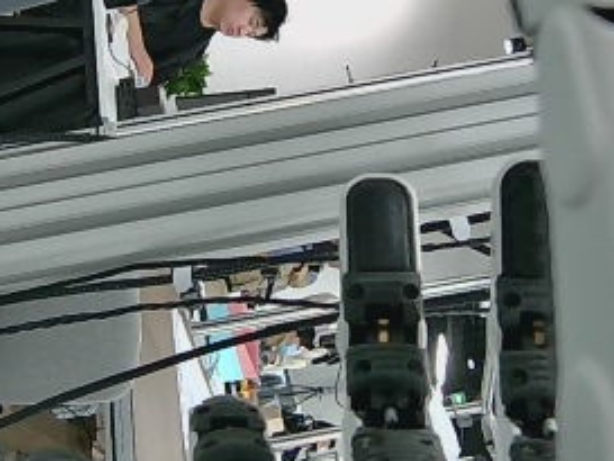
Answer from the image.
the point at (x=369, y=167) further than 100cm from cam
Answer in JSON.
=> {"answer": false}
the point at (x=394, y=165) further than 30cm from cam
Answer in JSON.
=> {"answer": true}
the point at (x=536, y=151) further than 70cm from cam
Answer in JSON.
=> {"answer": false}
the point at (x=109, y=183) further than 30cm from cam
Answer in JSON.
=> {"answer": true}
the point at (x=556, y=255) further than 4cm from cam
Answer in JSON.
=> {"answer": true}
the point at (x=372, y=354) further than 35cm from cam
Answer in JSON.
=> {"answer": false}
